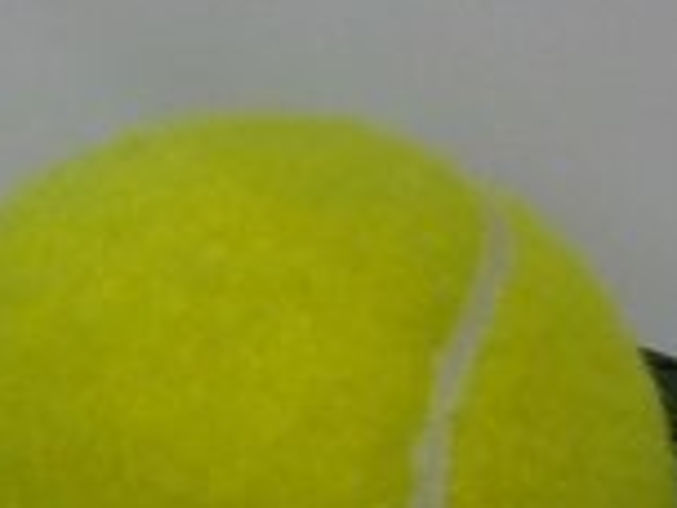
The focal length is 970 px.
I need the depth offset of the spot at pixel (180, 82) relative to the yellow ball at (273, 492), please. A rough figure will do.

By about 92 millimeters.

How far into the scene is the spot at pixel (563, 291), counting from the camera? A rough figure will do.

Depth: 71 millimeters.

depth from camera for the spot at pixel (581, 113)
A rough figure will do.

The depth is 156 millimeters.

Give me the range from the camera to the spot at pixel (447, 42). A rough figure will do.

I'd say 157 millimeters.

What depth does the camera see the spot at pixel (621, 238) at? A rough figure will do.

Estimated at 148 millimeters.

